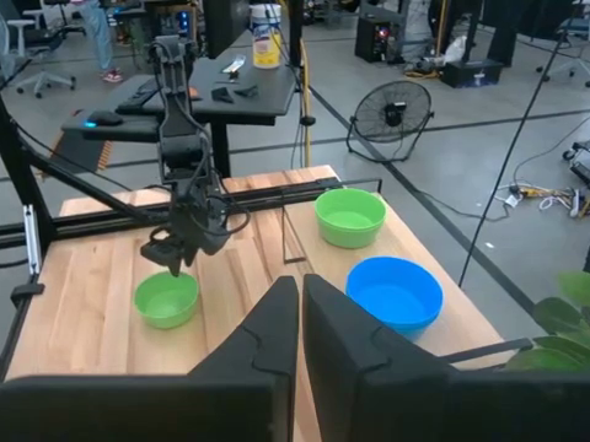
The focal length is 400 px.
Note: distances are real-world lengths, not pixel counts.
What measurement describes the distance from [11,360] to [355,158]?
2659 millimetres

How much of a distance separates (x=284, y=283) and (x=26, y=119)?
441.2 cm

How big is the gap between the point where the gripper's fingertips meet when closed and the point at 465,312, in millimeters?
524

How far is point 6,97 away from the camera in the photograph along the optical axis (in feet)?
13.322

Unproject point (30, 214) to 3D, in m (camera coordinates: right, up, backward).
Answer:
(-0.571, 0.015, -0.810)

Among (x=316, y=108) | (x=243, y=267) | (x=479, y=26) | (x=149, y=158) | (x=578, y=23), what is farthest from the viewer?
(x=479, y=26)

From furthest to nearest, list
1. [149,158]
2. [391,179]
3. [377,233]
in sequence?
1. [149,158]
2. [391,179]
3. [377,233]

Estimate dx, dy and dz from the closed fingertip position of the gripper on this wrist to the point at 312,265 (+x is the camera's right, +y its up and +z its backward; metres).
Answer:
(0.025, -0.052, -0.522)

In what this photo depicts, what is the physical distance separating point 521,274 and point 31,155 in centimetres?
214.1

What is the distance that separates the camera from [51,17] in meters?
4.214

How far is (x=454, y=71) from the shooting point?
421.1cm

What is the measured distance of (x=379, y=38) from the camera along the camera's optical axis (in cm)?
485.0

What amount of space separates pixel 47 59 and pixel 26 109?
1485 millimetres

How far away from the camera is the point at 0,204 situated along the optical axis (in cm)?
241.5

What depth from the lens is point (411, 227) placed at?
2318mm

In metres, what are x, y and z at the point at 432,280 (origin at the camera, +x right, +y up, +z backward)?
(0.180, -0.079, -0.543)

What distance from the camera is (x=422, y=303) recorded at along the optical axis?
0.542 meters

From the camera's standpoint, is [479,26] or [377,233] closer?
[377,233]

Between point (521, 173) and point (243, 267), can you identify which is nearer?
point (243, 267)

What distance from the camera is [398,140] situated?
3177 millimetres

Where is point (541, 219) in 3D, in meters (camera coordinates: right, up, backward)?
(1.434, 0.010, -2.437)

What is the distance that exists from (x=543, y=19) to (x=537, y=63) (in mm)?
489

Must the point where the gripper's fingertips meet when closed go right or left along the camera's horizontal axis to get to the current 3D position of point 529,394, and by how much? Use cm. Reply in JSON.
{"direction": "right", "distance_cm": 2.1}

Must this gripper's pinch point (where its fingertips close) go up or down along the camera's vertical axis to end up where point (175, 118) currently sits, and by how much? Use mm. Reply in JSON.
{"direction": "up", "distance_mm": 186}

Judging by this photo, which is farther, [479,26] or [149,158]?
[479,26]

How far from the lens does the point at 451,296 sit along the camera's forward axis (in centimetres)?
59.0

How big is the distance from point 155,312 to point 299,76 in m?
1.117
